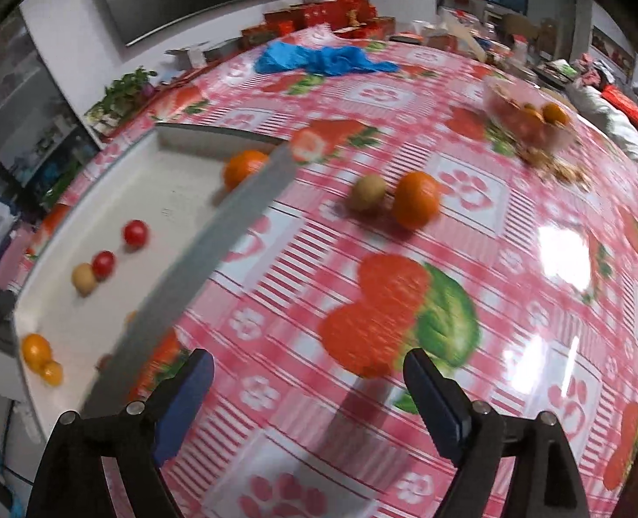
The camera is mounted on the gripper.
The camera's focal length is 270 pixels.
Q1. Tell me the distance from the camera to the point at x=183, y=329.
A1. 150 mm

Q2. Check which of the point at x=460, y=203 and the point at x=508, y=287 is farther from the camera.
A2. the point at x=460, y=203

Q3. depth check: the point at x=382, y=143 beyond the point at x=335, y=281? Write 1 for yes and 0 for no.
A3. 1

Q4. Find the depth of the point at x=274, y=305.
A4. 152 mm

